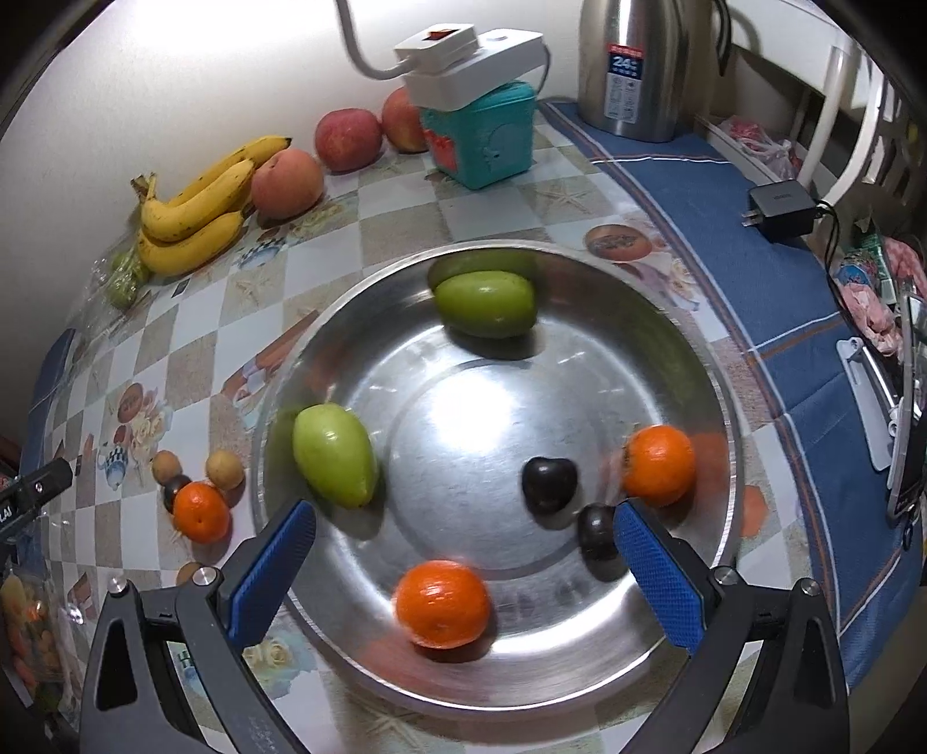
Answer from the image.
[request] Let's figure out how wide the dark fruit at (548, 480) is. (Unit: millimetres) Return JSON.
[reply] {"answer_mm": 24}
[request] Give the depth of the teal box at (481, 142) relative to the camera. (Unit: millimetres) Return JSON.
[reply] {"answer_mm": 215}
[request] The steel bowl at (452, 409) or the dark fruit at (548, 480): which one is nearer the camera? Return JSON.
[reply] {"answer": "dark fruit"}
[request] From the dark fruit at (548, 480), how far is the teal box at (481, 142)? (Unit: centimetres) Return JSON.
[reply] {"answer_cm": 23.6}
